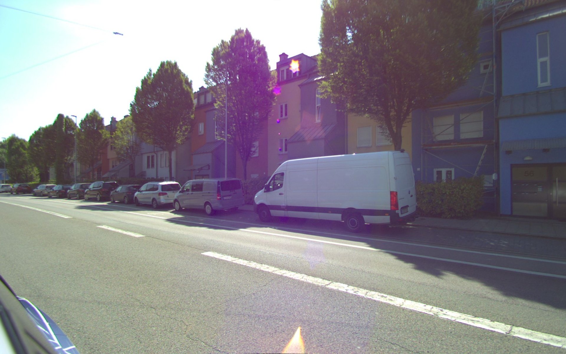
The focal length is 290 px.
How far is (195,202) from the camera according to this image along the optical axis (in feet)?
53.6

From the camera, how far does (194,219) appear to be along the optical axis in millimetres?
14030

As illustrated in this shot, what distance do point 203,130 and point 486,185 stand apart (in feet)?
81.0

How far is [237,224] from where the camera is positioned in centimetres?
1222

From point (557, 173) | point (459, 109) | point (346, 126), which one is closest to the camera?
point (557, 173)

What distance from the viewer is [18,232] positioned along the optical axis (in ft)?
29.2

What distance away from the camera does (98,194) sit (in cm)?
2641

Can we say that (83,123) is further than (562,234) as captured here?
Yes

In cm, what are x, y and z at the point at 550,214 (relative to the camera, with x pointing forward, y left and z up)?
(1101, -1019, -138)

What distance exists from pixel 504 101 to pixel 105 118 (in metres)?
43.9

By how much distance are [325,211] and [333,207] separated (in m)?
0.38

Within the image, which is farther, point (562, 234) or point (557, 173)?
point (557, 173)

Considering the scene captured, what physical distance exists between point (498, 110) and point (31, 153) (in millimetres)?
61281

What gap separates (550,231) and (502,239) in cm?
185

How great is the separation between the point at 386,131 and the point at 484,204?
7191 mm

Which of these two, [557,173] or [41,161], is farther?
[41,161]

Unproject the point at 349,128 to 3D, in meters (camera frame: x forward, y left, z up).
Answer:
(19.09, -4.61, 3.02)

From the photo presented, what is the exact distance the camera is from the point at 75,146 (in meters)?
46.5

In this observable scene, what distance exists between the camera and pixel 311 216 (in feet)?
36.6

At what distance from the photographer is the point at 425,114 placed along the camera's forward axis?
52.9 feet

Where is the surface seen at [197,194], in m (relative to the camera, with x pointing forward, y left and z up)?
(16.24, 4.51, -0.98)

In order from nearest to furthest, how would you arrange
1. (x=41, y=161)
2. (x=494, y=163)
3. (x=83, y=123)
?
(x=494, y=163), (x=83, y=123), (x=41, y=161)

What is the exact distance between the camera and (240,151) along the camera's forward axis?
71.3 feet
